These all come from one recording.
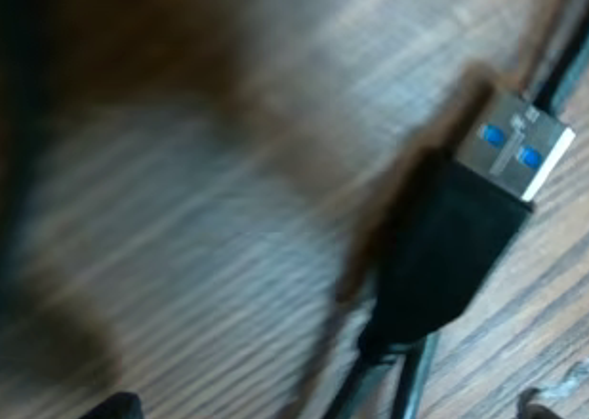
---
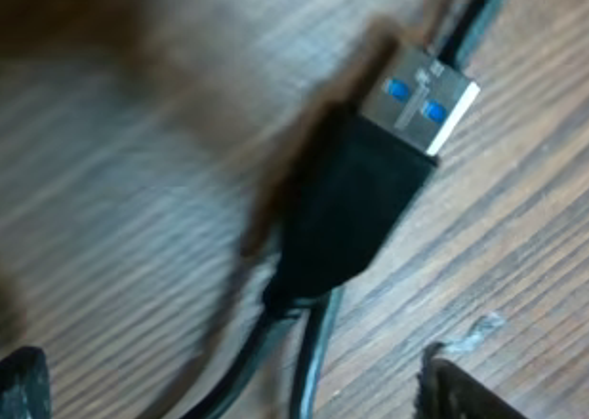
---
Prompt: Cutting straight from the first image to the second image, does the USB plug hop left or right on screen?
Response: Left.

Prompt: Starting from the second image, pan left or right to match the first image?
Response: Left.

